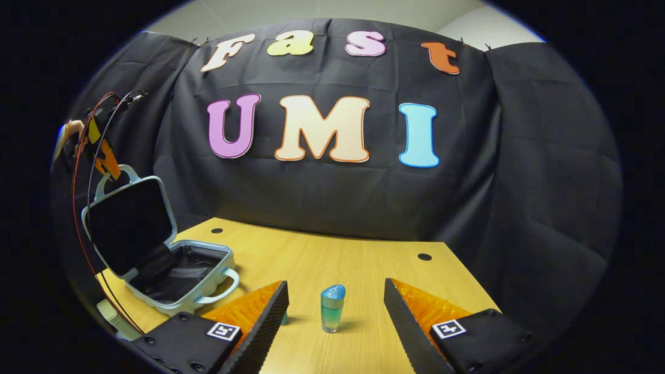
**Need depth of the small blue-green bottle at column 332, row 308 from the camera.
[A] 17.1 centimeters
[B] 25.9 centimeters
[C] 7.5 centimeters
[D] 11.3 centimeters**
[B] 25.9 centimeters

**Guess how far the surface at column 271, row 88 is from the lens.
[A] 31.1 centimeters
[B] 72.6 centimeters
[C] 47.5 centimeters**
[B] 72.6 centimeters

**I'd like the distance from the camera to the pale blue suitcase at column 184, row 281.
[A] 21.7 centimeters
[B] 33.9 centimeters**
[B] 33.9 centimeters

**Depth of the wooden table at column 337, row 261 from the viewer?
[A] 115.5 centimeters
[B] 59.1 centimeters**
[B] 59.1 centimeters

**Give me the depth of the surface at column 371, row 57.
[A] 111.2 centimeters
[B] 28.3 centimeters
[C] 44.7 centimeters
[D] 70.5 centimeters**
[D] 70.5 centimeters

